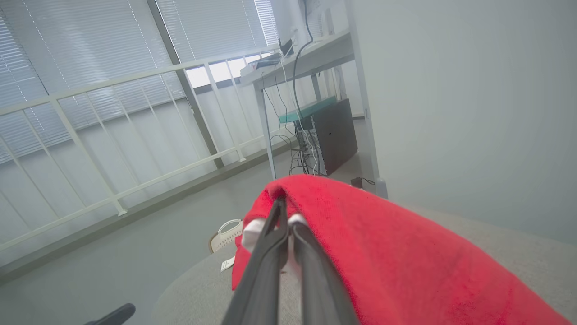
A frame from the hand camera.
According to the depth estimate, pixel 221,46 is 6.0 feet from the camera.
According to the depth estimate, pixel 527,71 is 1.3 feet from the camera.
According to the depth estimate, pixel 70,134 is 5.0 feet from the camera.
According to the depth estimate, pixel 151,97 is 5.5 feet from the camera.
